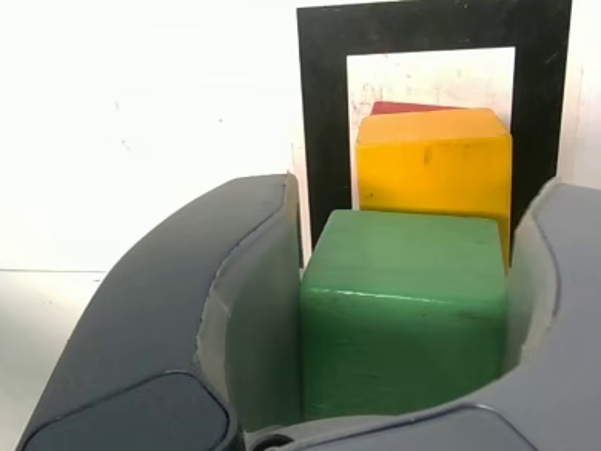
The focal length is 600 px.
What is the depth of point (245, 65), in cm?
23.6
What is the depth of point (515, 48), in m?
0.22
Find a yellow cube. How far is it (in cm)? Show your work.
Location: (441, 162)
Endpoints: (358, 187), (510, 187)
Size in pixels = 510 − 358 = 152 px
Physical size ≈ 4.0 cm
Distance = focal length × physical size ÷ size in pixels = 600 × 4.0 ÷ 152 = 15.8 cm
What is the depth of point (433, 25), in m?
0.22
